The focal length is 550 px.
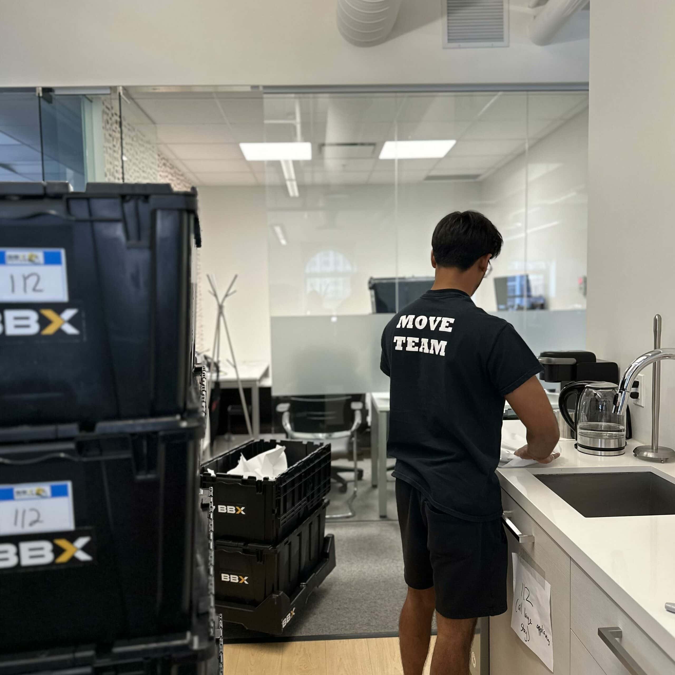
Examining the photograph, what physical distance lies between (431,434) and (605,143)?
142cm

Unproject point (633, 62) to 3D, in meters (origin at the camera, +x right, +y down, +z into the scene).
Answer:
(1.05, -0.98, 1.96)

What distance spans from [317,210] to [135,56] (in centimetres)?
135

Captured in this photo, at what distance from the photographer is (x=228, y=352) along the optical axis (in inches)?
289

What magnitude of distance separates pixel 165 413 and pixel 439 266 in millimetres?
1054

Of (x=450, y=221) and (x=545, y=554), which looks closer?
(x=545, y=554)

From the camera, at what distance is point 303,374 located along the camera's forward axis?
361 centimetres

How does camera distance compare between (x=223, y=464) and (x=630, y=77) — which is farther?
(x=223, y=464)

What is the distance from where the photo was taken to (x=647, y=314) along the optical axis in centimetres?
188

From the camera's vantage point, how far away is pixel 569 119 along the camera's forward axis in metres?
3.56

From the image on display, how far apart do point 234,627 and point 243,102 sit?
3.37 m

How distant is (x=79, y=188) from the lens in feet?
11.3

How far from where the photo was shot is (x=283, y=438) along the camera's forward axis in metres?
4.18

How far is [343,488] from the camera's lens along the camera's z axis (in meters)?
3.98

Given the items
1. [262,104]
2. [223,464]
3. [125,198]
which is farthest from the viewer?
[262,104]

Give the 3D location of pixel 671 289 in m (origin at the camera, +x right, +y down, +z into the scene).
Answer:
(1.06, -0.15, 1.74)

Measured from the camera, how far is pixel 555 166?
3.60 metres

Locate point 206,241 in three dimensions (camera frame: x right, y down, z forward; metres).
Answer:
(-1.71, -1.26, 7.19)

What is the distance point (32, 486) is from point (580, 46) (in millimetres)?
3737

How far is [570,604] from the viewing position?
1.21 metres

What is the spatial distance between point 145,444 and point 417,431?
95 cm

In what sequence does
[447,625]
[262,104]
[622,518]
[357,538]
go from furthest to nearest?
[262,104]
[357,538]
[447,625]
[622,518]

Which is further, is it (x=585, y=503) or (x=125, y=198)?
(x=585, y=503)
